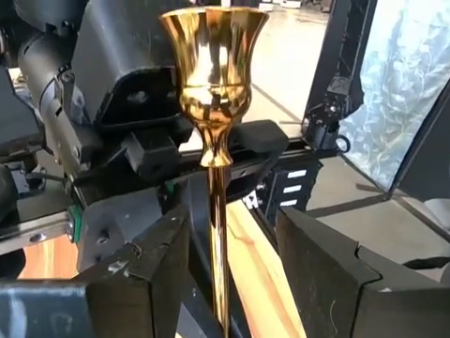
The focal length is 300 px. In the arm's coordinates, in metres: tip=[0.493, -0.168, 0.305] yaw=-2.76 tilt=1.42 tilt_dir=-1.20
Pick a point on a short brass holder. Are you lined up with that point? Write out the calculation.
Short brass holder: pixel (214, 32)
Where the gripper would land if lowered vertically: (227, 275)
Gap right in the picture ≈ -0.013 m
Gap up in the picture ≈ 0.008 m
Picture right, in the arm's axes = (cos(yaw), sin(yaw)) = (cos(-2.76), sin(-2.76)) = (-0.928, -0.372)
Picture up, in the arm's axes = (-sin(yaw), cos(yaw)) = (0.372, -0.928)
Move = gap right × picture right + gap up × picture up = -0.013 × (-0.928, -0.372) + 0.008 × (0.372, -0.928) = (0.015, -0.003) m
Goal = tip + move = (0.493, -0.168) + (0.015, -0.003) = (0.508, -0.171) m
Distance to move = √(0.015² + (-0.003)²) = 0.015 m
Lined up (within 0.02 m)? 0.015 < 0.02, so yes
